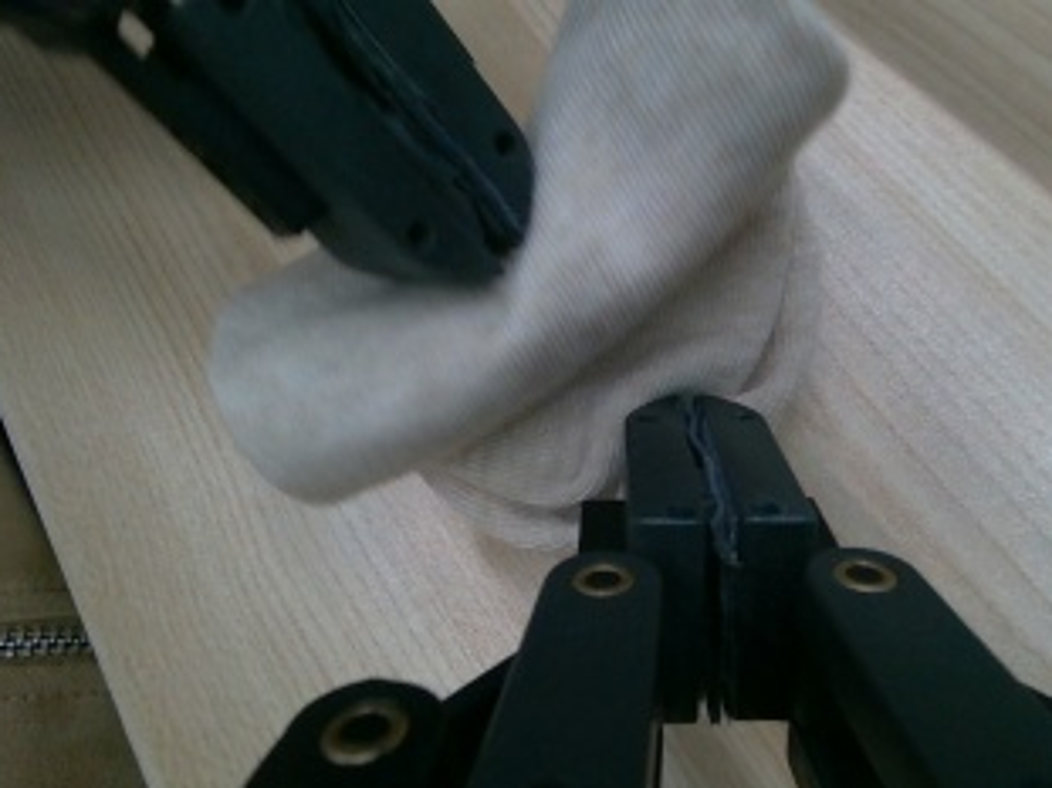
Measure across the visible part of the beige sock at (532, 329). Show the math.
True span ~ 8.0 cm
Edges: (334, 503), (845, 55)
Apparent span = sqrt((845 - 334)**2 + (503 - 55)**2) = 680 px
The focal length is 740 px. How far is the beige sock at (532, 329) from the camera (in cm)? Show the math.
Depth = focal length * true span / apparent span = 740 * 8.0 / 680 = 8.7 cm
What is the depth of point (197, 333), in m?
0.142
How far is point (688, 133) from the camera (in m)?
0.080
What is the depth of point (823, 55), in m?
0.077
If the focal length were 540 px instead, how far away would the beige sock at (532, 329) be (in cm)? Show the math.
Depth = focal length * true span / apparent span = 540 * 8.0 / 680 = 6.4 cm
